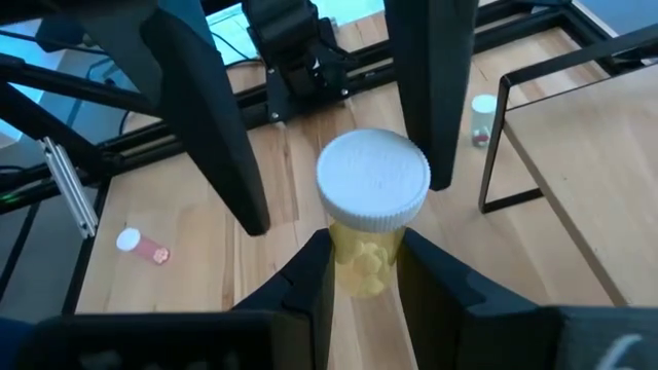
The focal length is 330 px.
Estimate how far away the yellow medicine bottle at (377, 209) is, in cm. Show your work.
Real size ≈ 2.0 cm
Edge pixels: (333, 219), (422, 201)
Size in pixels = √((422 − 333)² + (219 − 201)²) = 91 px
Depth = focal length × real size ÷ size in pixels = 330 × 2.0 ÷ 91 = 7.3 cm
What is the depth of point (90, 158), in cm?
51.0
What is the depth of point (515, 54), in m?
0.450
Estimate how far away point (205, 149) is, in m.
0.086
